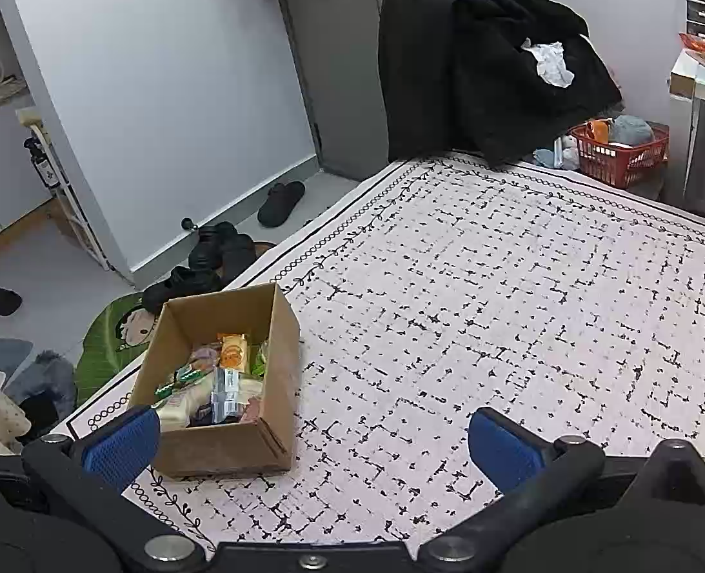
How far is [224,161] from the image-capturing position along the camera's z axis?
1.713m

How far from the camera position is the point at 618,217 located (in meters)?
0.679

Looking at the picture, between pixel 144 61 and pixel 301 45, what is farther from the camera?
pixel 301 45

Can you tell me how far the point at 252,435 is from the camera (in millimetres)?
430

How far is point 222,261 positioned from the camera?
61.82 inches

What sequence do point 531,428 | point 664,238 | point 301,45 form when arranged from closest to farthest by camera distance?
point 531,428, point 664,238, point 301,45

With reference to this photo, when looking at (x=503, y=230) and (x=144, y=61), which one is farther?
(x=144, y=61)

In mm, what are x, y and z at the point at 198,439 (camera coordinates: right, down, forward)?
(-146, 148, 431)

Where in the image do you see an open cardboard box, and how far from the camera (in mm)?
[279, 346], 516 mm

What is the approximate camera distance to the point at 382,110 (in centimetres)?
164.8

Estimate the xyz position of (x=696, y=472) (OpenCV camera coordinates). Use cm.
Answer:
(6.6, 3.4, 6.9)

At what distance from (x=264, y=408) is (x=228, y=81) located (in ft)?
4.896

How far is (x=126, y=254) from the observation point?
154.1cm

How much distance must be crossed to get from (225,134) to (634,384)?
1585mm

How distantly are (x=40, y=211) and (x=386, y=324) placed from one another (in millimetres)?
2464

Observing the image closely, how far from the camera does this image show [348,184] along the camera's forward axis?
1.937 metres

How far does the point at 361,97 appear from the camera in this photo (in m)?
1.679

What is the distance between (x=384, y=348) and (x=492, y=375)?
0.457 feet
